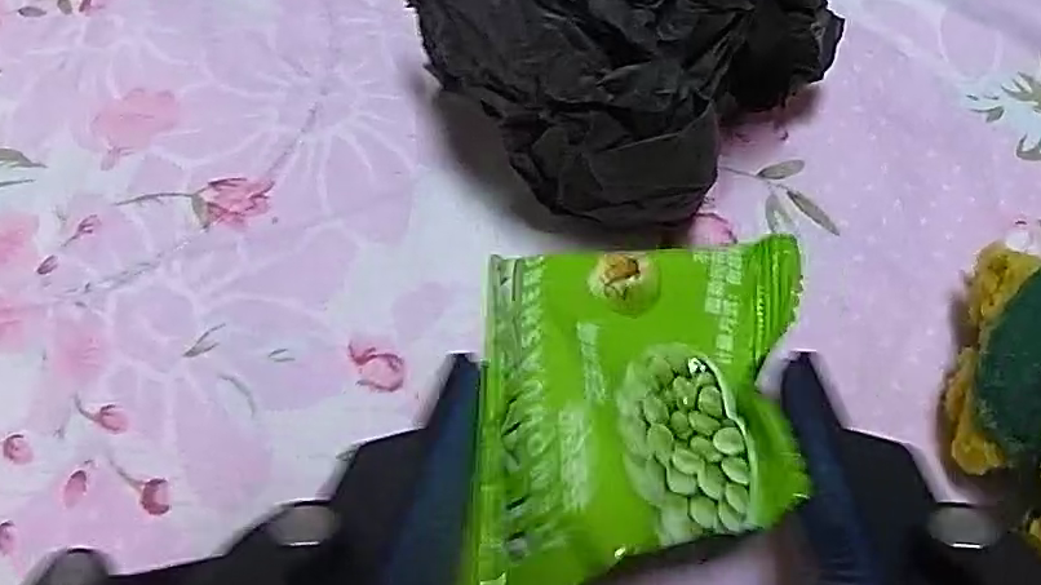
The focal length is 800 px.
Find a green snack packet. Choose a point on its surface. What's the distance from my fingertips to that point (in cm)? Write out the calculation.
Where the fingertips would meet: at (622, 390), depth: about 13.1 cm
Green snack packet: at (628, 429), depth: about 9.8 cm
Forward = object depth - fingertip depth = 9.8 - 13.1 = -3.3 cm
Right of the fingertips: about 0.1 cm
Down from the fingertips: about -0.3 cm
Straight-line distance = sqrt(forward^2 + right^2 + down^2) = sqrt((-3.3)^2 + 0.1^2 + (-0.3)^2) = 3.3 cm
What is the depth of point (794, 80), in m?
0.160
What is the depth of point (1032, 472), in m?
0.110
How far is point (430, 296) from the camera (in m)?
0.132
